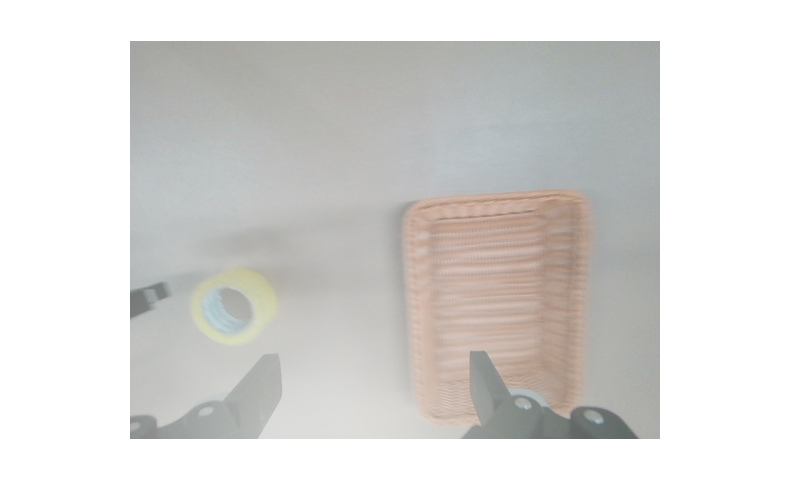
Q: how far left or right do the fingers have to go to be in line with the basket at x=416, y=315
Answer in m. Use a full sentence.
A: To be in line with the basket at x=416, y=315, the fingertips should slide 0.041 m to the right.
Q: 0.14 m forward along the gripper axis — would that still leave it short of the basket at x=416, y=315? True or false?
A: true
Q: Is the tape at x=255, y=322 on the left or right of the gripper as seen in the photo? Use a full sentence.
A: The lateral correction needed for the tape at x=255, y=322 is to the left.
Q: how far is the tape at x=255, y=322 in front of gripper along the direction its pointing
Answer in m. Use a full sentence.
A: The tape at x=255, y=322 lies ahead of the gripper tips, along the gripper axis, by 0.291 m.
